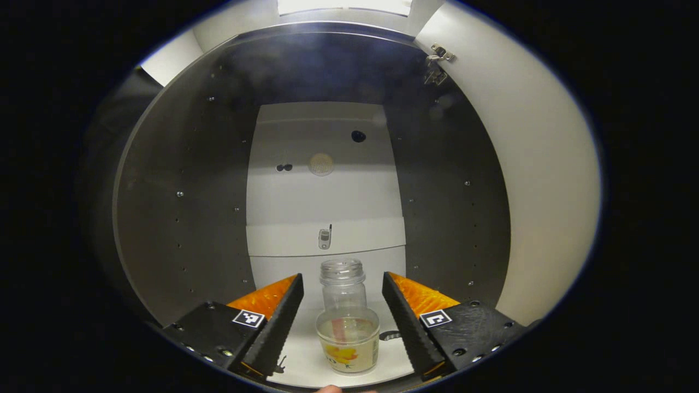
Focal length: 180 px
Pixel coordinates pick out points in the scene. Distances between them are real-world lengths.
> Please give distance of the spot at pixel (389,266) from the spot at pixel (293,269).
Just about 0.190 meters.
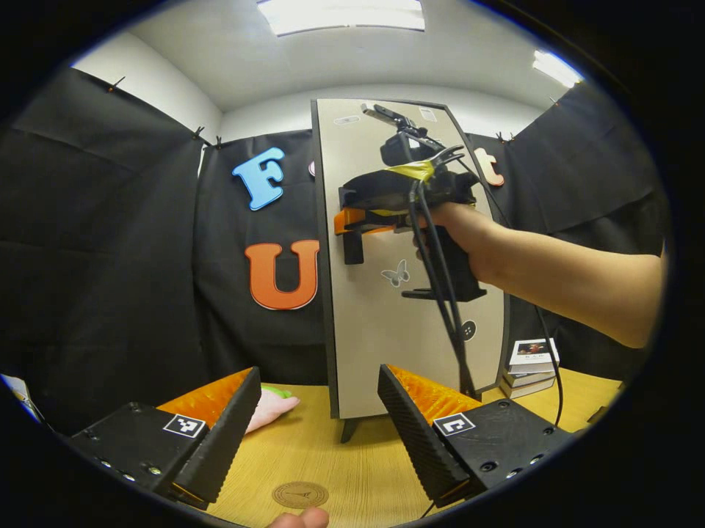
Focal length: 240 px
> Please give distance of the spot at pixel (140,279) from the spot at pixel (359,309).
Just about 0.712 meters.
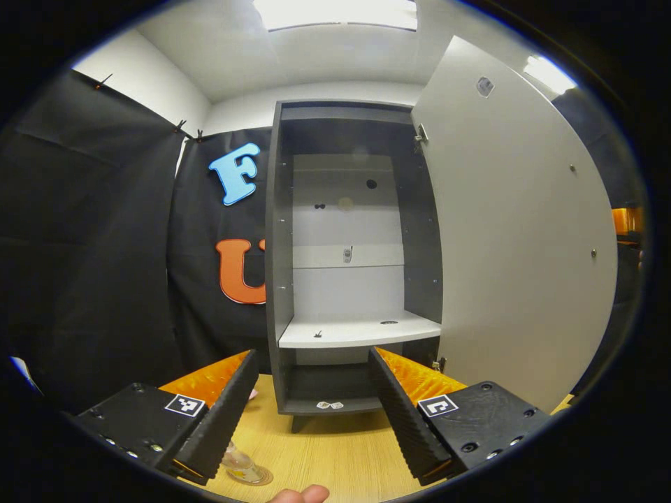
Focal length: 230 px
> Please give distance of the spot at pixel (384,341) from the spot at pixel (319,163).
Just about 0.584 meters.
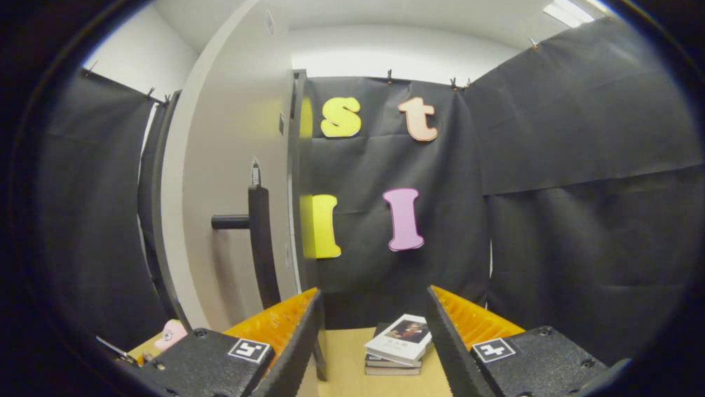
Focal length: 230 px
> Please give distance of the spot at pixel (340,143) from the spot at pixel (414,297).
Just about 0.717 meters.
